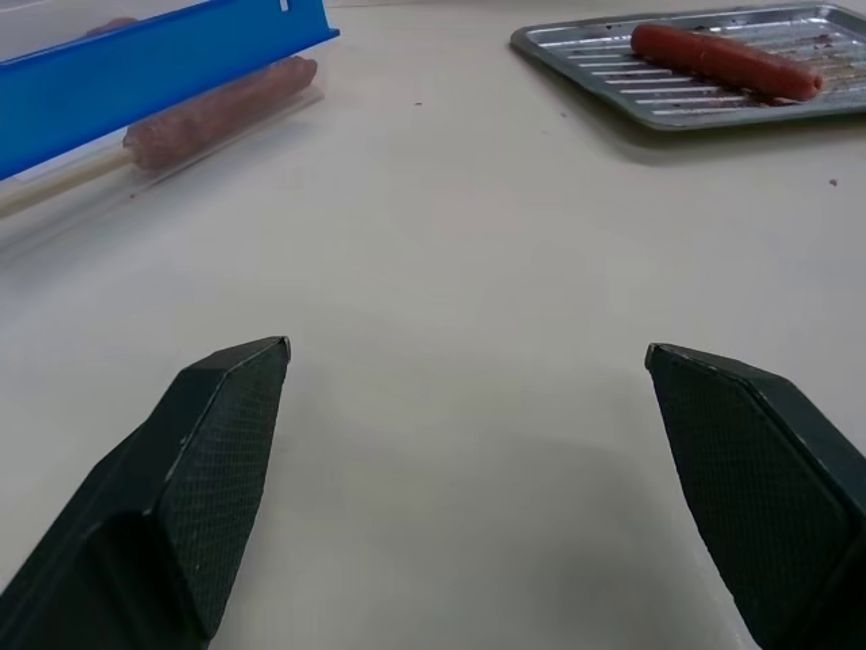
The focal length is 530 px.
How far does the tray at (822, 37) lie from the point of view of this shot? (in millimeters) 317
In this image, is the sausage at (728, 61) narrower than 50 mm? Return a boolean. True
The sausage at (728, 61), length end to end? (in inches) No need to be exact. 4
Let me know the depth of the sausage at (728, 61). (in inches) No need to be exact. 10
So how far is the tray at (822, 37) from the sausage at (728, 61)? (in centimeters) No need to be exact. 12
